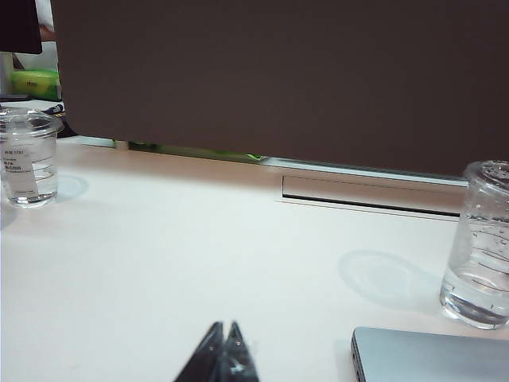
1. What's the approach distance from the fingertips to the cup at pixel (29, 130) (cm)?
35.0 centimeters
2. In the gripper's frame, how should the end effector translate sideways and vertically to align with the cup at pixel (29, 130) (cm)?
Left by 27.3 centimeters; down by 6.8 centimeters
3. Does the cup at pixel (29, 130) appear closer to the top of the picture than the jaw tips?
Yes
